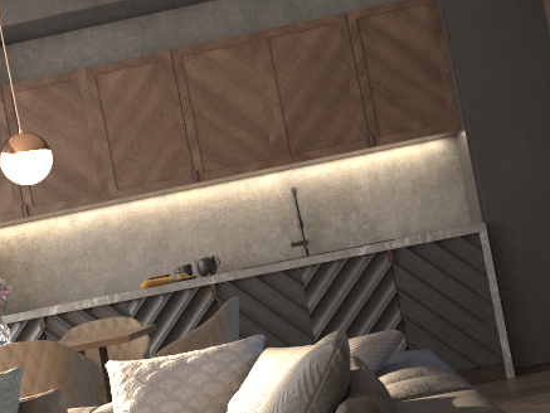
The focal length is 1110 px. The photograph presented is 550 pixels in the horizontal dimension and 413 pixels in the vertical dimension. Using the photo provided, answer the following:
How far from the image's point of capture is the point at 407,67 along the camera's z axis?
7.10 meters

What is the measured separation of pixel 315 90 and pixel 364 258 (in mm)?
1129

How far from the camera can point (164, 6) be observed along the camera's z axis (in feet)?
24.3

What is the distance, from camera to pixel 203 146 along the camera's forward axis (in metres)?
7.12

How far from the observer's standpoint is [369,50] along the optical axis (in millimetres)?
7109

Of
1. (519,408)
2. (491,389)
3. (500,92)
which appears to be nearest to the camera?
(519,408)

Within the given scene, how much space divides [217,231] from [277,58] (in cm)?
121

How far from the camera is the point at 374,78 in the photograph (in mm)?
7096

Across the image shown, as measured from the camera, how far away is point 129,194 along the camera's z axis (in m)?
7.12

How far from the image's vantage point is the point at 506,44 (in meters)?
6.91

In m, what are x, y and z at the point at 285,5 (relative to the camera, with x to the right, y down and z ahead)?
(0.06, -1.32, 7.49)

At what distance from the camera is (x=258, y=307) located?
6.83 m

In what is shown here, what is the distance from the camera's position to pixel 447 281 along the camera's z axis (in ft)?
22.3

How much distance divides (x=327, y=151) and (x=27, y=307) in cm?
230

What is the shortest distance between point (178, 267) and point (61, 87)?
1384mm

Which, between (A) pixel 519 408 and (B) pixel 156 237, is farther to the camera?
(B) pixel 156 237

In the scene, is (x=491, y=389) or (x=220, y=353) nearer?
(x=220, y=353)

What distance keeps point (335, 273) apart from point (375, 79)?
126cm

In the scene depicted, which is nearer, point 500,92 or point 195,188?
point 500,92

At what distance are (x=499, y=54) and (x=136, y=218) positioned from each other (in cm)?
256

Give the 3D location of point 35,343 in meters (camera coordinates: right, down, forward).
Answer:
(-0.91, 0.52, 4.17)

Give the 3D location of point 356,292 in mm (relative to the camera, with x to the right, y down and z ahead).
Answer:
(500, 530, 6824)

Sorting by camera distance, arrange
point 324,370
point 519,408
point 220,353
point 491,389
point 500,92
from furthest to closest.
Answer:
point 500,92, point 491,389, point 519,408, point 220,353, point 324,370
